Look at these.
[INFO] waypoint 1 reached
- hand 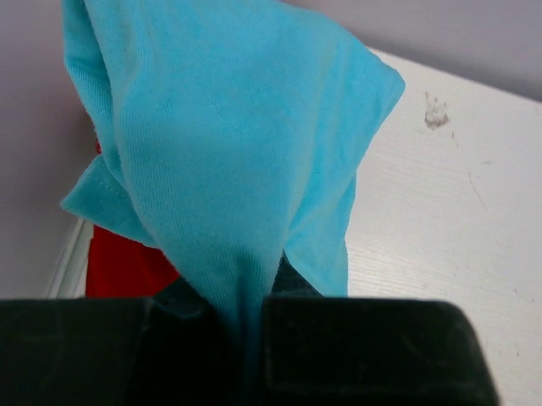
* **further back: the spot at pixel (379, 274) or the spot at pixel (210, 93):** The spot at pixel (379, 274).
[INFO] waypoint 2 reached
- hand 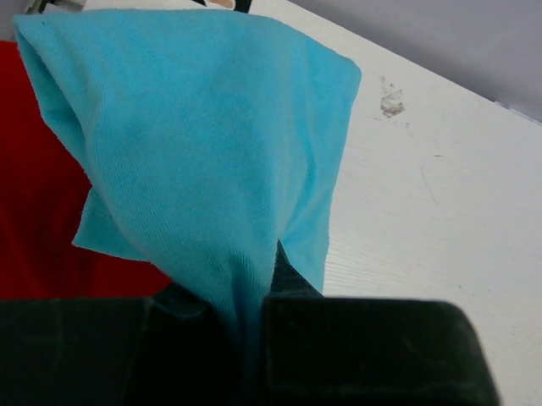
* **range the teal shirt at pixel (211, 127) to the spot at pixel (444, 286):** 11.7 in.
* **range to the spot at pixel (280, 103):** 5.4 in.
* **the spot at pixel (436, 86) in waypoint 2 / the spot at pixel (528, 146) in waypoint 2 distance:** 5.3 in.
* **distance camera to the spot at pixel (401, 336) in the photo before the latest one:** 1.3 in.
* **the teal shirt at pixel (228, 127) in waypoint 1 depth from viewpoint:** 4.7 in.
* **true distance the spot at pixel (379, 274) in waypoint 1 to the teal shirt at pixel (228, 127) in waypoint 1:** 9.9 in.
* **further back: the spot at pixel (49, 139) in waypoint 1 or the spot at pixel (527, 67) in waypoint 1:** The spot at pixel (527, 67) in waypoint 1.
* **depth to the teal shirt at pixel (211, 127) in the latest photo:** 4.5 in.
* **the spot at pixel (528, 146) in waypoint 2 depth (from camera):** 14.2 in.
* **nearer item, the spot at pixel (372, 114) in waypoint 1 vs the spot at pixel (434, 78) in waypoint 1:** The spot at pixel (372, 114) in waypoint 1.
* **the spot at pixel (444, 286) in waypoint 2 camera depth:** 12.5 in.
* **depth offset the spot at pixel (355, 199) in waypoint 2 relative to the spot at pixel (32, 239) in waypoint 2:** 3.9 in.
